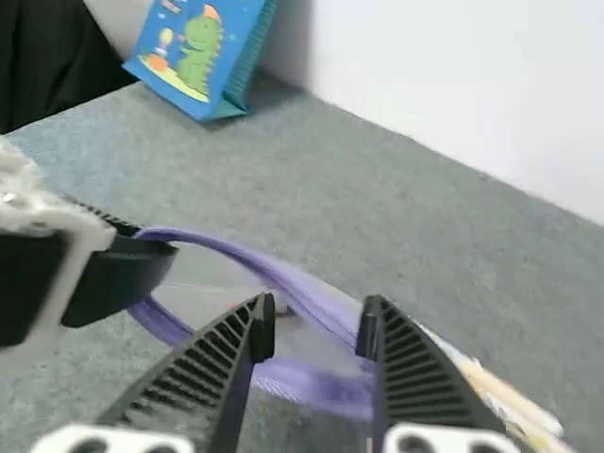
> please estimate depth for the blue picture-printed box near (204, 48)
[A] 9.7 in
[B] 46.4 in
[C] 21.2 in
C
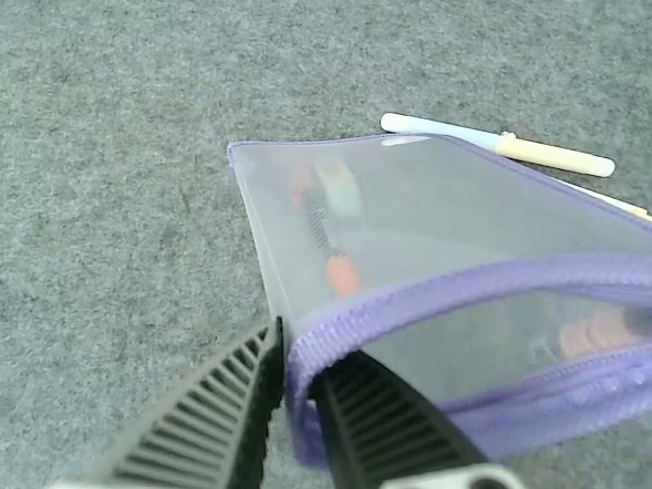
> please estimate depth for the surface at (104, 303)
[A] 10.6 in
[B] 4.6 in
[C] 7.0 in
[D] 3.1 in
A
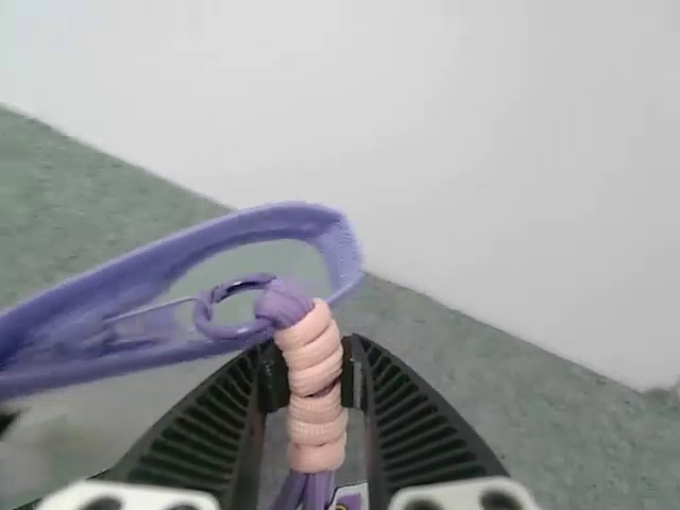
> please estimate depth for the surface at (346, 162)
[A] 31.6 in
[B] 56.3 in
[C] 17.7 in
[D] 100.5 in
C
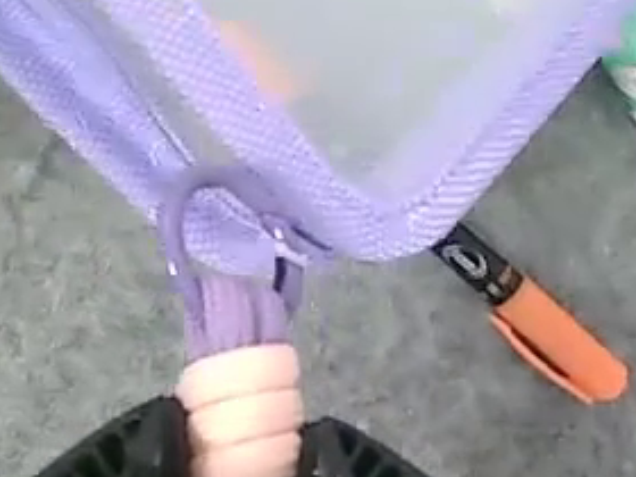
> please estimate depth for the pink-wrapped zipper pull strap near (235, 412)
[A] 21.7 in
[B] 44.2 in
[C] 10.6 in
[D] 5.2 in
D
